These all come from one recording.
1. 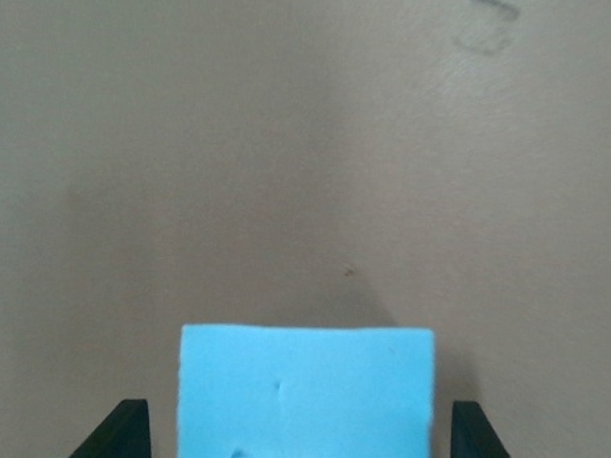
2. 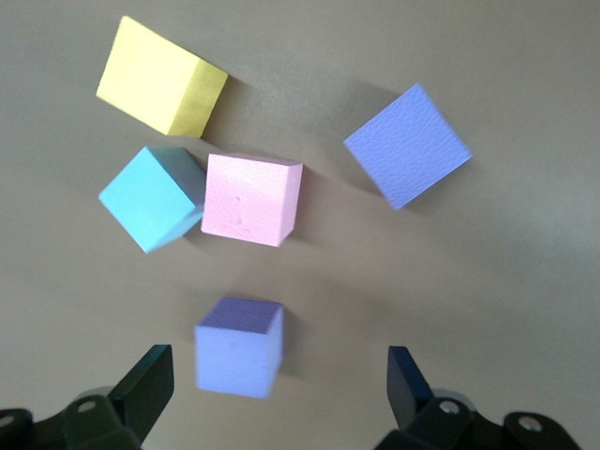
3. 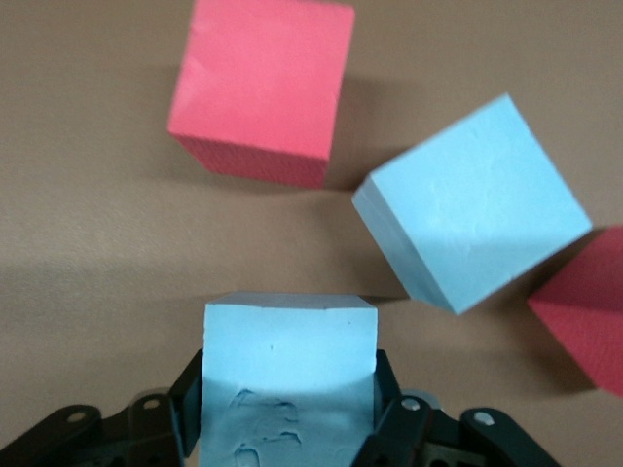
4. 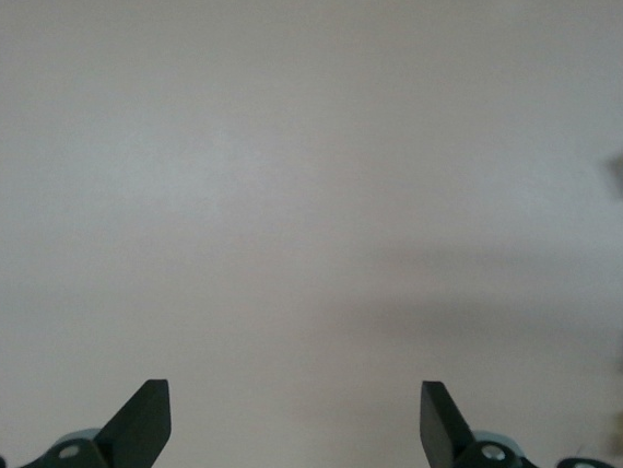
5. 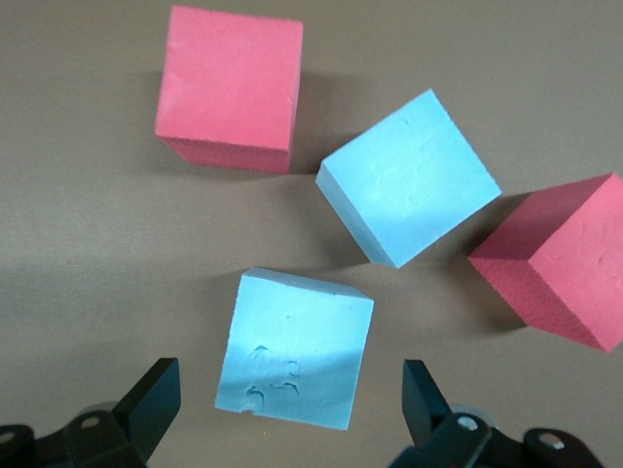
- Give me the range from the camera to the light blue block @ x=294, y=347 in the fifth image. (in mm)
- About 159 mm.
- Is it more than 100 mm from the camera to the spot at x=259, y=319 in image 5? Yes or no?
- Yes.
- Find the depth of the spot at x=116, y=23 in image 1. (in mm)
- About 217 mm.
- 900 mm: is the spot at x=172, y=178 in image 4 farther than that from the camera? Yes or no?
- No.
